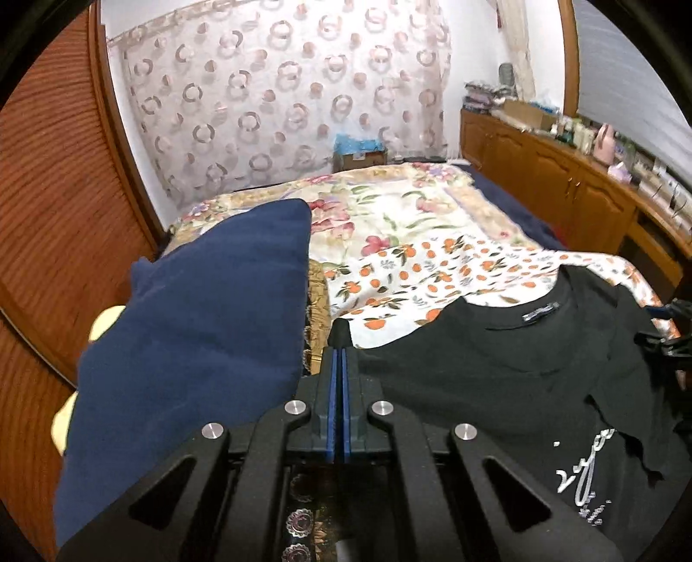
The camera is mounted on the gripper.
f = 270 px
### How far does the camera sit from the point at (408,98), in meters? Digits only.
1.483

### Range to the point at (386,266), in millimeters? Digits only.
556

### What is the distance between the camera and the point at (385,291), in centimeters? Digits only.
53.3

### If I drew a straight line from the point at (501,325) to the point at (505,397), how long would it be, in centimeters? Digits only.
7.6

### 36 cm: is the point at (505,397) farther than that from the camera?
No

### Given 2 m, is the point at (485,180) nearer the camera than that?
Yes

